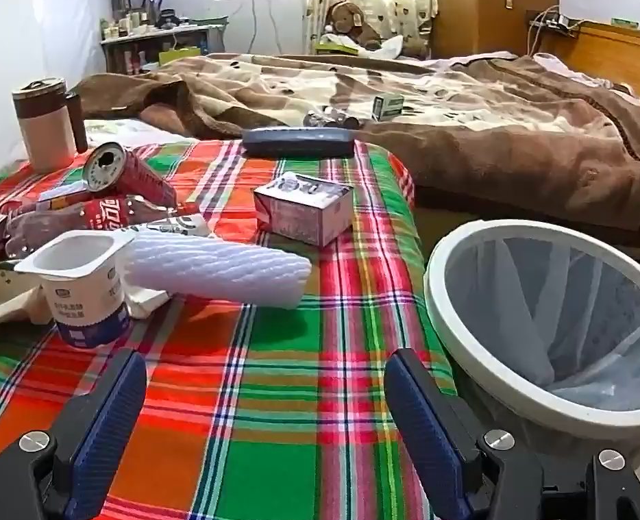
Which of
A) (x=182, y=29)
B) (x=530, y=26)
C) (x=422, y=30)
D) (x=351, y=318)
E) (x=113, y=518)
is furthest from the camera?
(x=422, y=30)

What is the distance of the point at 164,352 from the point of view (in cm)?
23.5

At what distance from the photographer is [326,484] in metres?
0.170

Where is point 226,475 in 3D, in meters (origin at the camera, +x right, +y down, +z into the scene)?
(-0.039, 0.098, 0.169)

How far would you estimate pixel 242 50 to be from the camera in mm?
2569

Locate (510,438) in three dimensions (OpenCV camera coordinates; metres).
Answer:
(0.041, 0.037, 0.076)

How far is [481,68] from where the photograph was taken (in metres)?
1.714

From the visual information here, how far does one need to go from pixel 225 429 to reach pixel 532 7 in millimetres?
2432

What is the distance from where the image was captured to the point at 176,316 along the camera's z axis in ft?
0.866

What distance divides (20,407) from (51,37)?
2.156 m

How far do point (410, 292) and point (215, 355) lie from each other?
0.136 m

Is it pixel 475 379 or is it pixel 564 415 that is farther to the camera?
pixel 475 379

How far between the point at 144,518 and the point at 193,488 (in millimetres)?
27

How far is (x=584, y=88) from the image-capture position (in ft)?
3.772

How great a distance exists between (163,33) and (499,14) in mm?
1899

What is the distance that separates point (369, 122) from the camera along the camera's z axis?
0.895 meters

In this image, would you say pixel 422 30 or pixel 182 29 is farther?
pixel 422 30

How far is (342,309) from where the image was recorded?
27.6 cm

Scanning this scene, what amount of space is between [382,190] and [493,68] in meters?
1.647

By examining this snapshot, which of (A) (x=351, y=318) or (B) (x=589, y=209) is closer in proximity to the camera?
(A) (x=351, y=318)

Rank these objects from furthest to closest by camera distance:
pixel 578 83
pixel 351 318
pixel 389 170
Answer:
1. pixel 578 83
2. pixel 389 170
3. pixel 351 318

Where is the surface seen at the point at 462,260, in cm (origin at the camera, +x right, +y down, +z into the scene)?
(11.9, 0.0, 34.1)

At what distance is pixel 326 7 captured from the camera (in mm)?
2383
